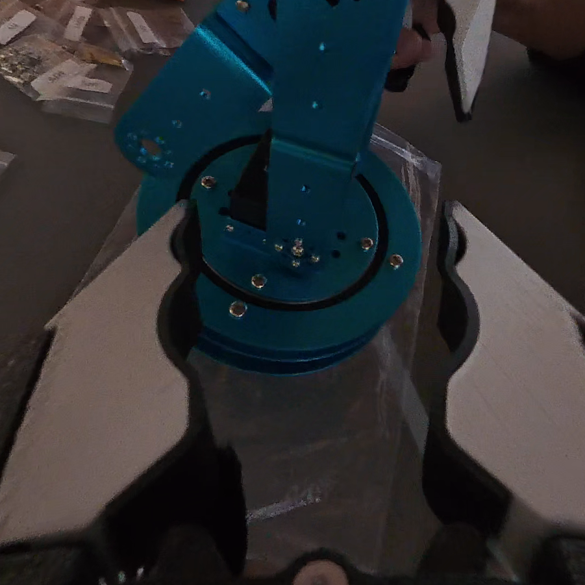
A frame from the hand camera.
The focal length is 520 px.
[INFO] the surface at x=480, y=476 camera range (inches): 2.7
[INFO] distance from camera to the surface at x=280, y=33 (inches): 4.7
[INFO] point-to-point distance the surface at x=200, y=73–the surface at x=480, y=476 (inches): 4.7
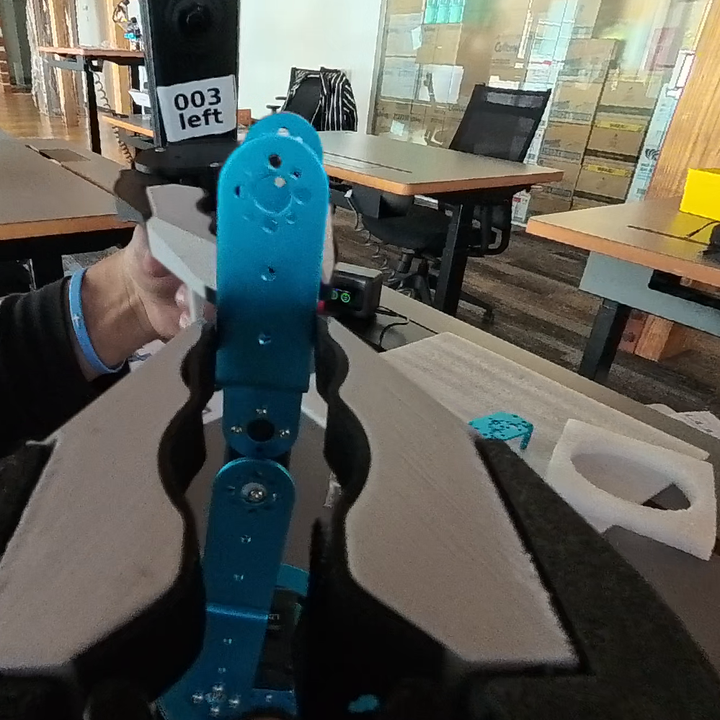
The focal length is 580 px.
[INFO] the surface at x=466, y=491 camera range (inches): 3.4
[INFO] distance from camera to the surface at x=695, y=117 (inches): 94.7
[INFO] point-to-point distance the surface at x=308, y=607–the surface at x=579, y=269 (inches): 151.7
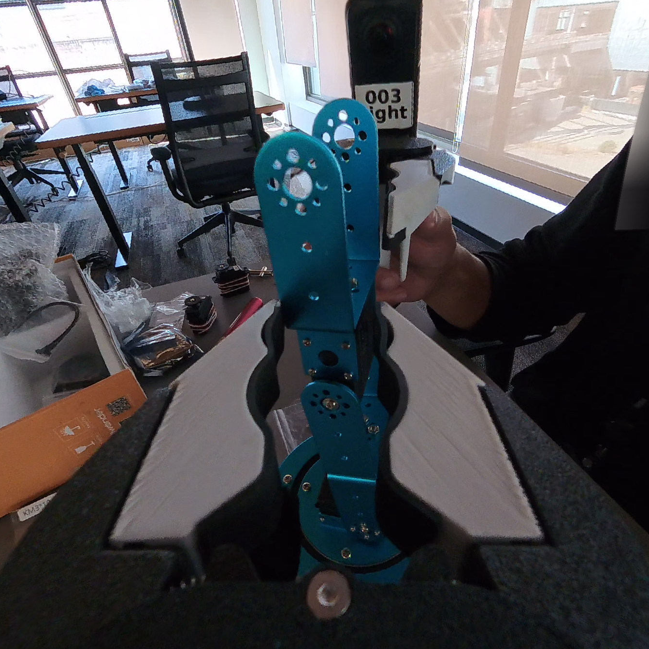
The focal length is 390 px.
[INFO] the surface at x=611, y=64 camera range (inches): 62.3
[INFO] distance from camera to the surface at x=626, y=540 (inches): 2.3
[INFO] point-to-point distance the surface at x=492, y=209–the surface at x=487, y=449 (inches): 92.1
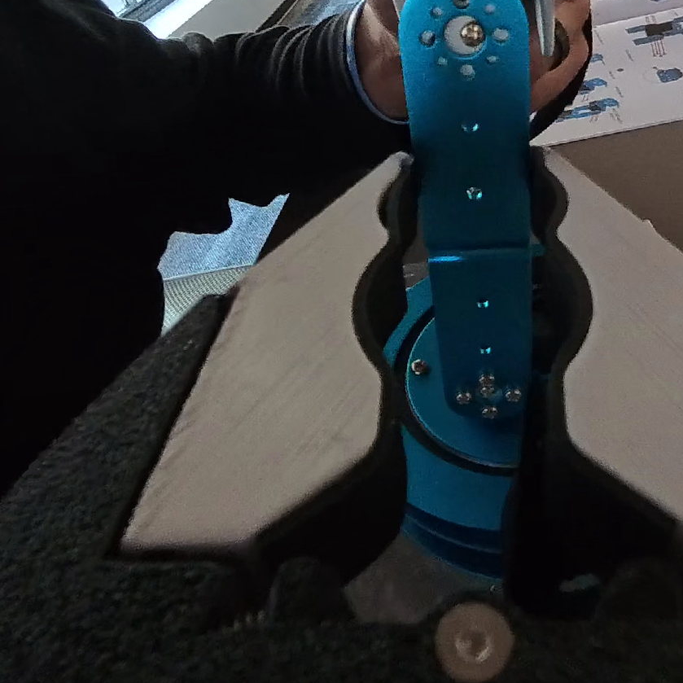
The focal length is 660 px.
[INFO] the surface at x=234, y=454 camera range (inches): 3.1
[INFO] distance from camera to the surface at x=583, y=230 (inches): 3.9
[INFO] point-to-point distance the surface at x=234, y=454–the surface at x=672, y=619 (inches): 1.8
